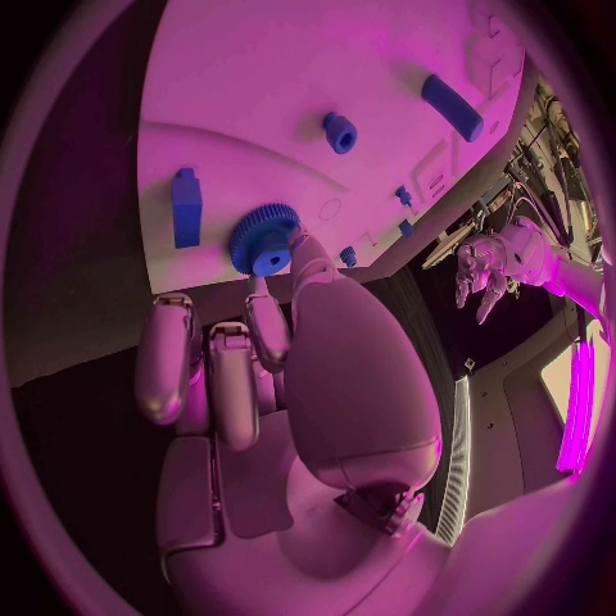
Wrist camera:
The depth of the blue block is 6 cm.
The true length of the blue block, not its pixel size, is 3 cm.
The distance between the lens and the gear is 12 cm.
